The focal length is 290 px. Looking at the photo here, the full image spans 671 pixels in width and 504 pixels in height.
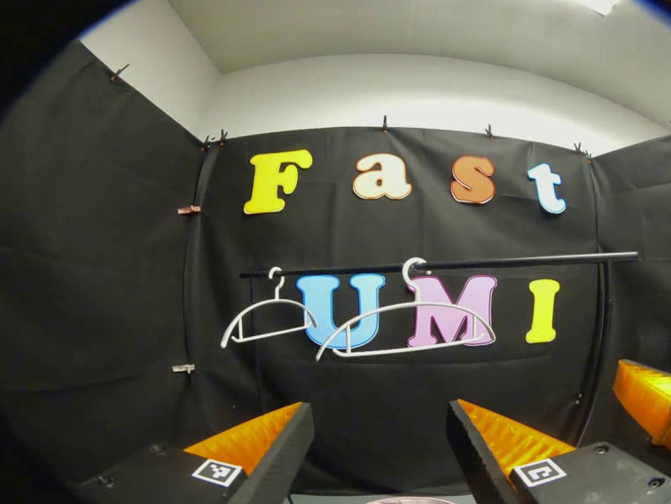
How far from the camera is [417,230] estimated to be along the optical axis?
107.3cm

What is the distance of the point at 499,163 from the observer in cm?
107.0

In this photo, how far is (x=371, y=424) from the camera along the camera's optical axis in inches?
36.55

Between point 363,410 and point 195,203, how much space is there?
1236 millimetres

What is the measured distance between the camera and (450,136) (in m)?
1.14

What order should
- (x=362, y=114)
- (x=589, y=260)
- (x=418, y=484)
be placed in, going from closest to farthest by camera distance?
(x=589, y=260)
(x=418, y=484)
(x=362, y=114)

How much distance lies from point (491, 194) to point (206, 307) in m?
1.31

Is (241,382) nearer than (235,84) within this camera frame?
Yes

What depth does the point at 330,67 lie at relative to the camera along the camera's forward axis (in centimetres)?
175.5

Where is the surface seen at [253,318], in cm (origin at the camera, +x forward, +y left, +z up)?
(108.0, 33.5, -29.6)

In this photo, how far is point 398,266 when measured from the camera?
0.55m

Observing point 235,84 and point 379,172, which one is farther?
point 235,84

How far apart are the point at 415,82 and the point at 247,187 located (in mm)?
1457

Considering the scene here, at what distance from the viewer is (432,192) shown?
109.2cm

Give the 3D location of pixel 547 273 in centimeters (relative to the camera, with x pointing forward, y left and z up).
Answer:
(94.2, -87.9, -8.6)

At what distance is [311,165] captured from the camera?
1182 millimetres

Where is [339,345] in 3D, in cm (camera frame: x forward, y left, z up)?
(101.8, -0.6, -39.9)

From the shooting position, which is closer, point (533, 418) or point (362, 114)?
point (533, 418)

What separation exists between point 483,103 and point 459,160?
35.27 inches

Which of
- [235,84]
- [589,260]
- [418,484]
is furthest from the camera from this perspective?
[235,84]

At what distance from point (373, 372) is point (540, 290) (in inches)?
30.89

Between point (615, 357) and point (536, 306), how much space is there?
0.58 m

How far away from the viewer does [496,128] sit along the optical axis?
130.8 cm
